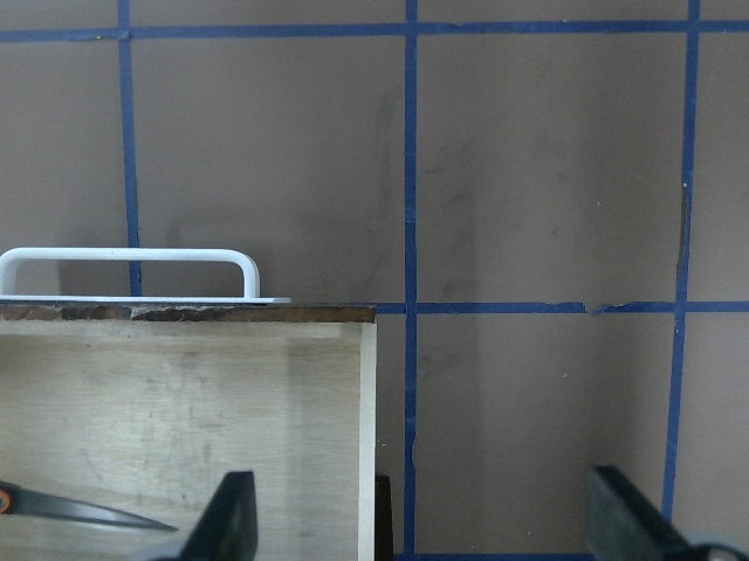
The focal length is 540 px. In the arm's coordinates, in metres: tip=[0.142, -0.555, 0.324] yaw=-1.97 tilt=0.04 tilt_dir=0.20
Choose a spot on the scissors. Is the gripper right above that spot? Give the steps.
Scissors: at (16, 499)
Going straight down, the gripper lands at: (399, 322)
Gap right in the picture ≈ -0.271 m
Gap up in the picture ≈ -0.102 m
Picture right, in the arm's axes = (cos(yaw), sin(yaw)) = (cos(-1.97), sin(-1.97)) = (-0.389, -0.921)
Picture up, in the arm's axes = (-sin(yaw), cos(yaw)) = (0.921, -0.389)
Move = gap right × picture right + gap up × picture up = -0.271 × (-0.389, -0.921) + (-0.102) × (0.921, -0.389) = (0.011, 0.289) m
Goal = tip + move = (0.142, -0.555) + (0.011, 0.289) = (0.153, -0.266) m
Distance to move = √(0.011² + 0.289²) = 0.289 m
Lined up (within 0.02 m)? 0.289 ≥ 0.02, so no
